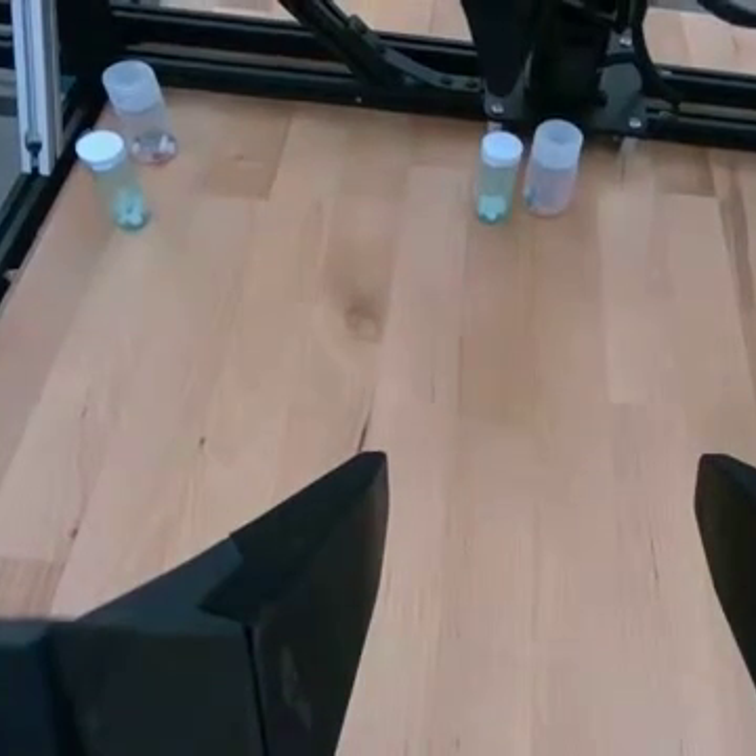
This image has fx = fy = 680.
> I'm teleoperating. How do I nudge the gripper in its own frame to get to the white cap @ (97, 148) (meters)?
0.244 meters to the left, then 0.040 meters up, then 0.340 meters forward
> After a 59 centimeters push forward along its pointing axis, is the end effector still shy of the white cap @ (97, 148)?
No
